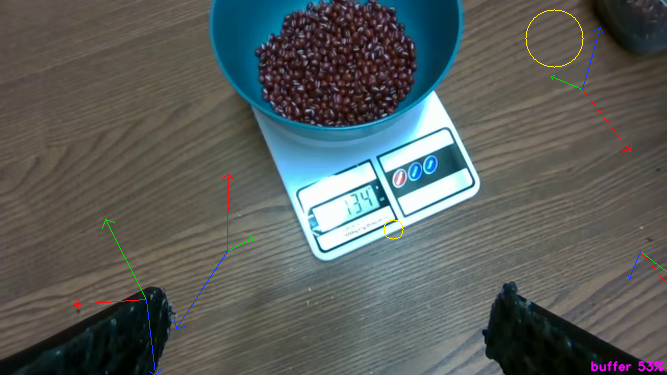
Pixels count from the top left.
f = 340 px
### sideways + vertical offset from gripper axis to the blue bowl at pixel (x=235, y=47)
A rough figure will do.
Left by 73 mm, then up by 56 mm.

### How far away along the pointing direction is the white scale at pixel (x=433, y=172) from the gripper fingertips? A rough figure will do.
~190 mm.

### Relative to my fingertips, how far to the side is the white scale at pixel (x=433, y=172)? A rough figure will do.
Right by 82 mm.

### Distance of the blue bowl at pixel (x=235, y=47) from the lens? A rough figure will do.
~247 mm.

